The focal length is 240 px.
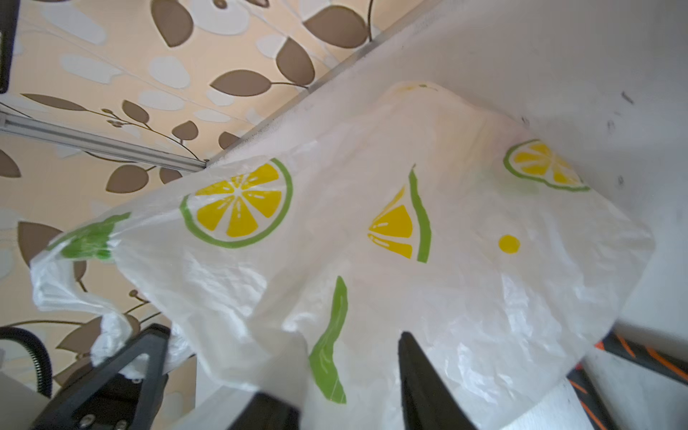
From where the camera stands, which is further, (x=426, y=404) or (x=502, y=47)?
(x=502, y=47)

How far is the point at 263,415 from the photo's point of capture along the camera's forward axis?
5.9 cm

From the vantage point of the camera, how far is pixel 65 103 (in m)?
0.491

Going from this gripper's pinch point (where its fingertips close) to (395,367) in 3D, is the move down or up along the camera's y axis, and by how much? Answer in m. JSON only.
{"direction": "down", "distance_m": 0.040}

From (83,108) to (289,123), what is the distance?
1.452 ft

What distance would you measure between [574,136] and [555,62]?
75 mm

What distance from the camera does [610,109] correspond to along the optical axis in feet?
0.689

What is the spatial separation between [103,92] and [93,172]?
26.0 cm

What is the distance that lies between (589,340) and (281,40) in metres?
0.511

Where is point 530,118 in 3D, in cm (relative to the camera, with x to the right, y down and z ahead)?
(18.2, -8.6, 24.5)

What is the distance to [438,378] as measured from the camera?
70mm

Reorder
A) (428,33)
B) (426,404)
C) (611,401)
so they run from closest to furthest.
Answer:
(426,404) → (611,401) → (428,33)

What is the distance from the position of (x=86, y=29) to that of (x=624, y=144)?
668 millimetres

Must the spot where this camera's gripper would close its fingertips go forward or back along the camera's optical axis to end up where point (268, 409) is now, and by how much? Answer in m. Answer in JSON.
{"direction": "back", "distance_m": 0.033}

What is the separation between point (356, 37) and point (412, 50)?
116 mm

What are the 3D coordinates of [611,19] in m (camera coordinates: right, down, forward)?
(0.233, -0.159, 0.215)

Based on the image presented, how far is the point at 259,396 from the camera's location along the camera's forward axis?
64 mm

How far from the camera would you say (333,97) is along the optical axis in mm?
428

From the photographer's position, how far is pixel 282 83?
48.7 centimetres

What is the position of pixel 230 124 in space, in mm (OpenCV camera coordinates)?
(-303, -198, 603)

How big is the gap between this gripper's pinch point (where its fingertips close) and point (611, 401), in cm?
24.8

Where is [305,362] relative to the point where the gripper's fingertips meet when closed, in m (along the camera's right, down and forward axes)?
(-0.025, 0.029, 0.039)

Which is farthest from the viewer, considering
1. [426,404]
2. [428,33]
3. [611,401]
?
[428,33]

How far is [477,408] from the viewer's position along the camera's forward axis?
0.196 metres

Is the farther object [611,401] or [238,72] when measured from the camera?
[238,72]

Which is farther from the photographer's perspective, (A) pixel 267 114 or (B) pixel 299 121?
(A) pixel 267 114

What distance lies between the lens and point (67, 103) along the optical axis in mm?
494
